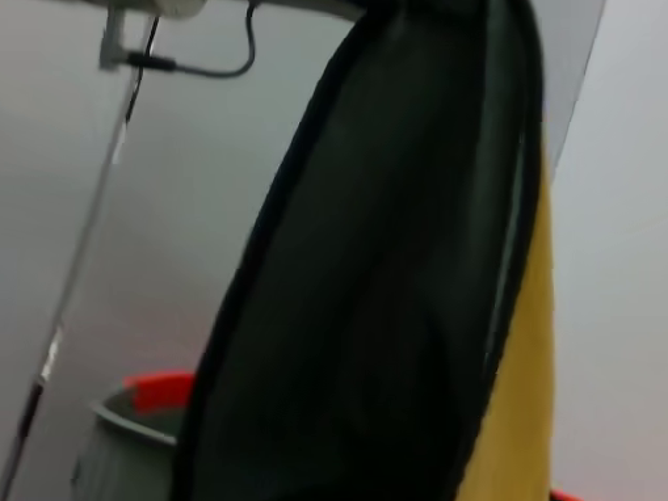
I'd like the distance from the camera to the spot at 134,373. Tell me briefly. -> It's 0.667 meters away.
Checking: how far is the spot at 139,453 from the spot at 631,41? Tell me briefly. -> ~0.571 meters
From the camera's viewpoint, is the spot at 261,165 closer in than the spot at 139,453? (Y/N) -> N
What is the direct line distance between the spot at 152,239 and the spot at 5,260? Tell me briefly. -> 0.114 meters or so.
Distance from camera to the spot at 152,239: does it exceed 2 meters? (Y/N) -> N
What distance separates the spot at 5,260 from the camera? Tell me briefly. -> Roughly 0.641 meters.
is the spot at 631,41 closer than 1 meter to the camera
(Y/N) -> Y
